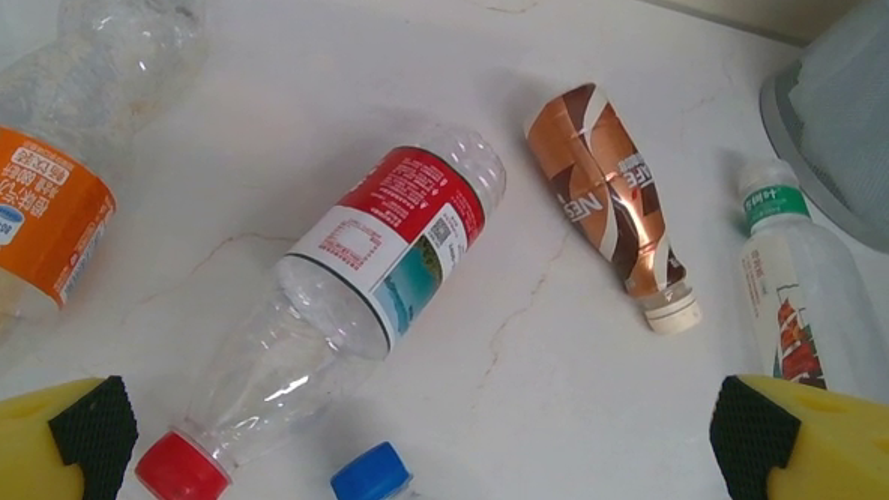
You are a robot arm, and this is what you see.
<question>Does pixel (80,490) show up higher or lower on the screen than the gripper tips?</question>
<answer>Pixel (80,490) is lower in the photo.</answer>
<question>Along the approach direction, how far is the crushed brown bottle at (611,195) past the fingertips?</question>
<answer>About 25.3 cm.</answer>
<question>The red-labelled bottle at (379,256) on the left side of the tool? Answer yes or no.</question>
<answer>Yes.</answer>
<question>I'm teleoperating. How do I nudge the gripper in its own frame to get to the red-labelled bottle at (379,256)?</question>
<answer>Measured from the fingertips in the end effector's frame, the red-labelled bottle at (379,256) lies 1.6 cm left, 7.1 cm down and 15.6 cm forward.</answer>
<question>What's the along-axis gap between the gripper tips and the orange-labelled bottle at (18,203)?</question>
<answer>Looks like 11.8 cm.</answer>
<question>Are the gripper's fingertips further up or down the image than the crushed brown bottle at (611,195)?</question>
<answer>The gripper's fingertips are further down in the image.</answer>
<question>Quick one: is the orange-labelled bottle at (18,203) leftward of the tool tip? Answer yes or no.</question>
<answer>Yes.</answer>
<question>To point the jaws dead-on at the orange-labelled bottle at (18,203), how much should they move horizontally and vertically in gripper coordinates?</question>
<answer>In the gripper's own frame, pointing the fingers straight at the orange-labelled bottle at (18,203) calls for a shift of 14.4 cm left and 2.5 cm down.</answer>
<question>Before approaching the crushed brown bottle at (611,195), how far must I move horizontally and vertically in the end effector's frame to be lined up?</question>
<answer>In the gripper's own frame, pointing the fingers straight at the crushed brown bottle at (611,195) calls for a shift of 12.0 cm right and 8.9 cm down.</answer>
